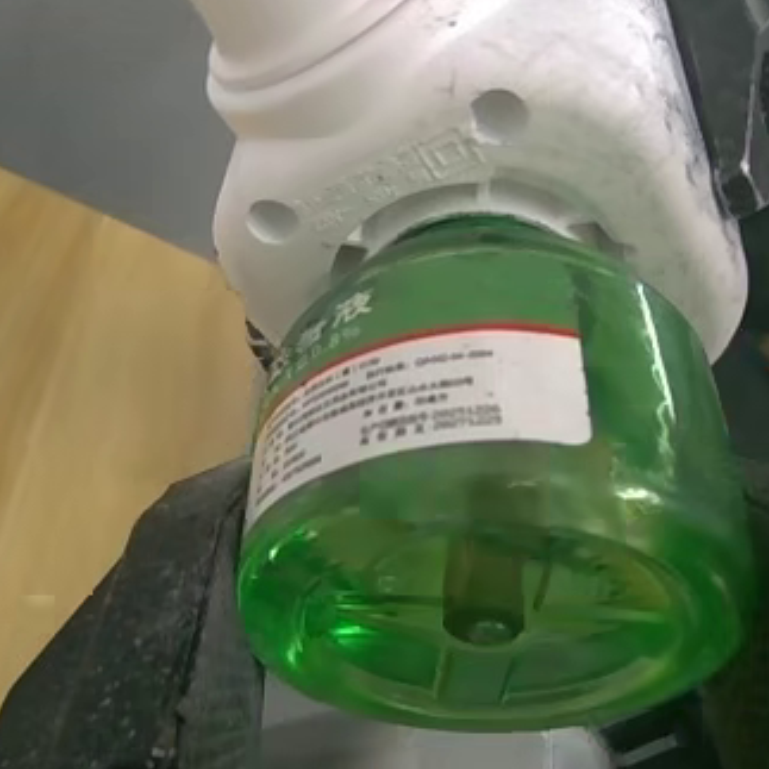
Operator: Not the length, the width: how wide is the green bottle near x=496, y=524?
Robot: 0.038 m.
